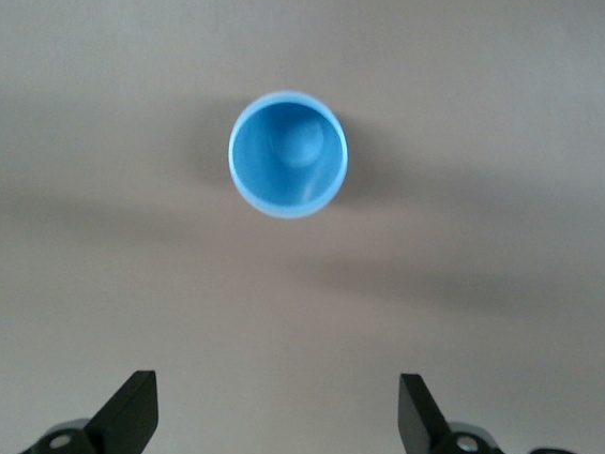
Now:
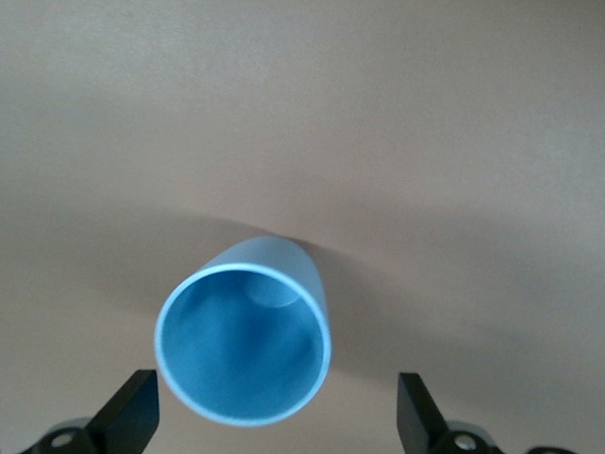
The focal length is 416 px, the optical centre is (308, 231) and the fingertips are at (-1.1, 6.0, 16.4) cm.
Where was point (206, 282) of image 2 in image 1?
[253, 121]
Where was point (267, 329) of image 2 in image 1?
[297, 176]
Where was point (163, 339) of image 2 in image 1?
[234, 161]
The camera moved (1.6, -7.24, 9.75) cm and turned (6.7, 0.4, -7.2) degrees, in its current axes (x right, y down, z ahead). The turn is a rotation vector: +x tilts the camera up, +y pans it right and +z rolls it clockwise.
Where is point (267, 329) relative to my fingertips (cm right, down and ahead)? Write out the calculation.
In image 1: (297, 176)
Lens distortion: small
With the camera's turn undone = (297, 176) rotated by (-6.7, -0.4, 7.2) degrees = (298, 224)
Disparity in y = 224 − 329 = -105 px
Pixels from centre = 224 − 231 = -7 px
Depth = (focal length × move down − pixels from centre × move ahead) / disparity = (416 × (-7.24) − (-7) × 9.75) / (-105) = (-3011.84 − (-68.25)) / (-105) = -2943.59 / (-105) = 28.0 cm
Right of the camera = (x − centre x) × depth / focal length = (267 − 308) × 28.0 / 416 = -2.8 cm
Down from the camera = (y − centre y) × depth / focal length = (329 − 231) × 28.0 / 416 = 6.6 cm
Offset = (right, down, depth) − fingertips = (-2.8, 6.6, 28.0) − (-1.1, 6.0, 16.4) = (-1.7, 0.6, 11.6) cm
Would closing now pinch that exact spot? no
